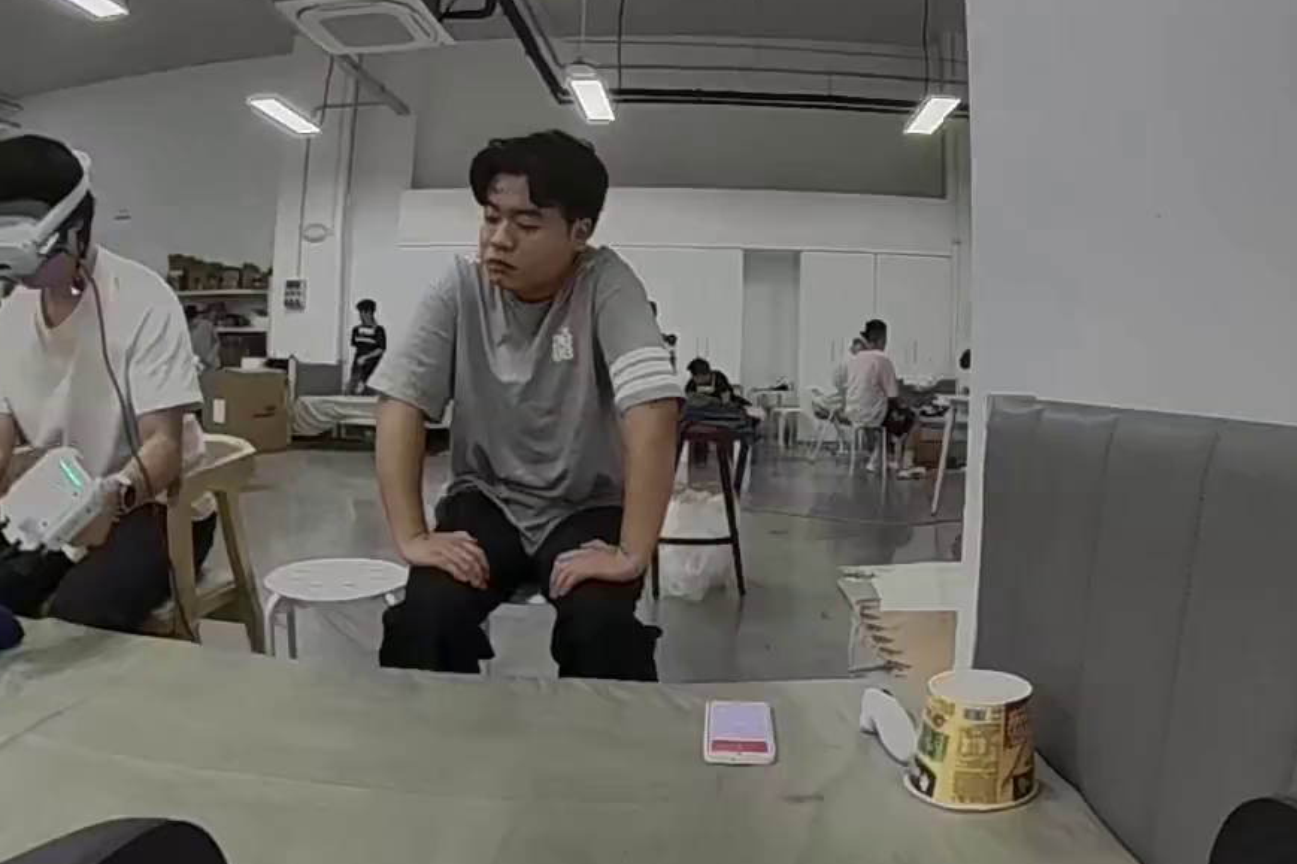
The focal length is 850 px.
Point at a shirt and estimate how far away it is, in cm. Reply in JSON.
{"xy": [523, 376], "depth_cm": 143.1}
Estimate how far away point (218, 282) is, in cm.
780.4
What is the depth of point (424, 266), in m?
8.073
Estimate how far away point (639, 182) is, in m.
8.204
